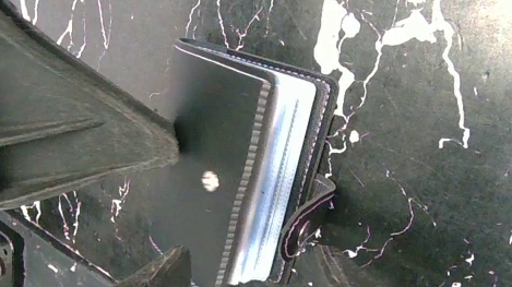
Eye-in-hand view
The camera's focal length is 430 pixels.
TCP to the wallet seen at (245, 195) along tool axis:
1.4 in
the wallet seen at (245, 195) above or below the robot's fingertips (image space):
above
